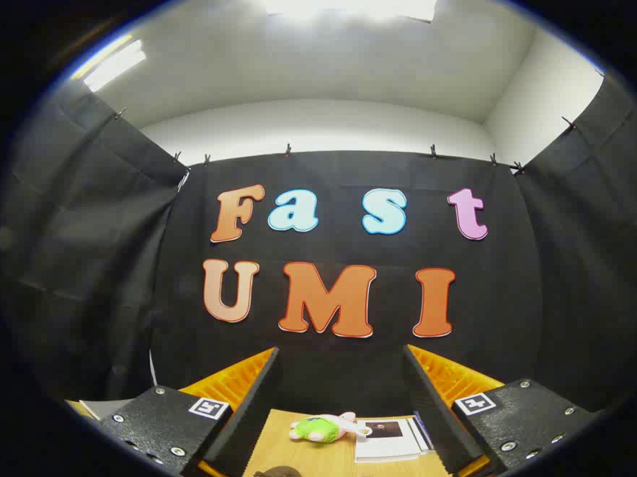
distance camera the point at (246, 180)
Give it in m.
1.226 metres
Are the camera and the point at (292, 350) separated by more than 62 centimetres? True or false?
True
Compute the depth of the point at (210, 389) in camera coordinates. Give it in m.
0.083 metres
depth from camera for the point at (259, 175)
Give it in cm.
122.8 centimetres
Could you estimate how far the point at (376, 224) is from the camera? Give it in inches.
38.1 inches
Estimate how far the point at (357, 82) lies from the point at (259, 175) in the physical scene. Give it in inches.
61.5 inches
